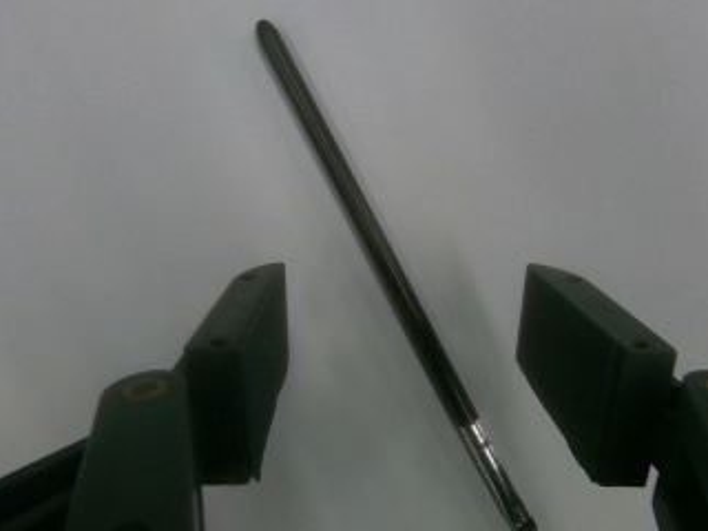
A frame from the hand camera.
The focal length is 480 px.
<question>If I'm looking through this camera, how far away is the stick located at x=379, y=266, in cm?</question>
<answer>It's roughly 12.9cm from the lens.</answer>
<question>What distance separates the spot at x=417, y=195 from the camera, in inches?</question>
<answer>Approximately 5.1in.</answer>
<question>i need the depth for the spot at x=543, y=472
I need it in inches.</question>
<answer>Approximately 5.2in.</answer>
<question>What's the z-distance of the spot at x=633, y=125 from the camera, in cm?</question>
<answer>Depth: 13.2cm.</answer>
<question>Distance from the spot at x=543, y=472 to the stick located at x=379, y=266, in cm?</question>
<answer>It comes to 7.3cm.</answer>
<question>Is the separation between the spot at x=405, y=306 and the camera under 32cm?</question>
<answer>yes</answer>
